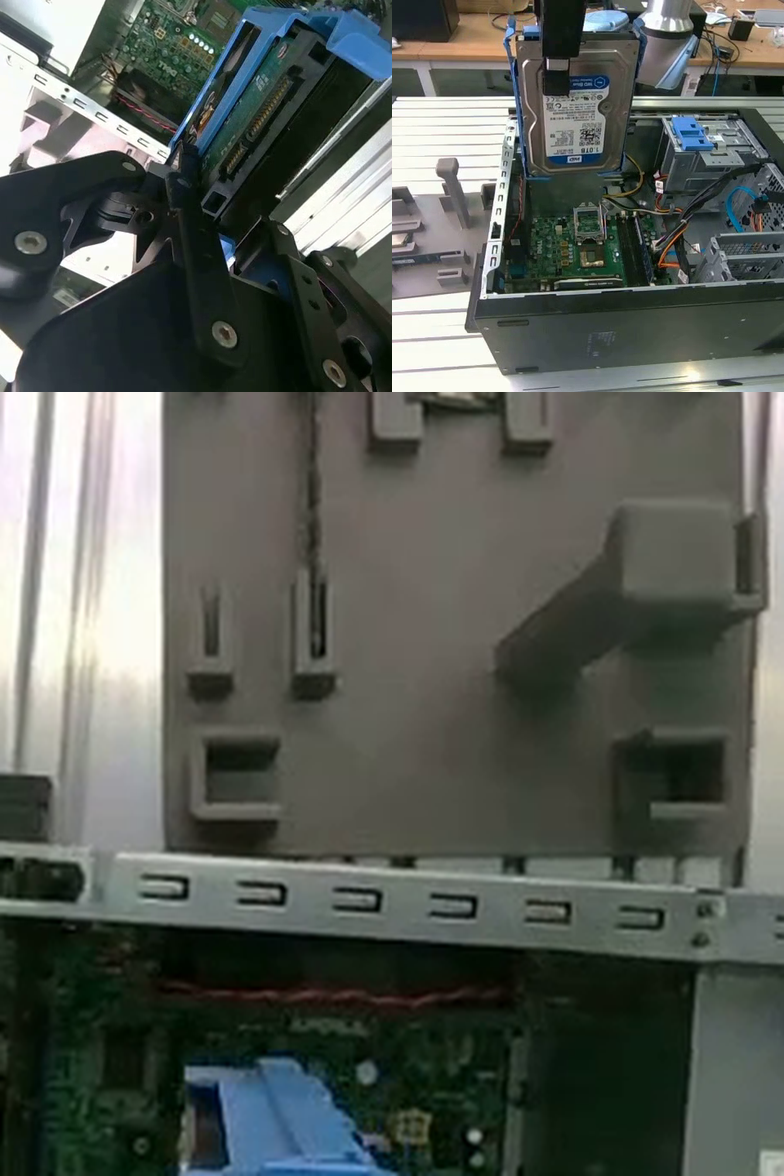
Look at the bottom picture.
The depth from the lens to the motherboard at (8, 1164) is 38.6 cm.
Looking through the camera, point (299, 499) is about 49.3 cm away.
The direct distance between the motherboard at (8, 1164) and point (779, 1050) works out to 21.6 cm.
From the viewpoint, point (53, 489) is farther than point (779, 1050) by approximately 14.8 cm.
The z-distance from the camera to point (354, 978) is 32.0 cm.
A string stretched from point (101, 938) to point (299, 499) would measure 17.1 cm.
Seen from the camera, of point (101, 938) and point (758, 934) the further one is point (101, 938).
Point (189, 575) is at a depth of 48.5 cm.
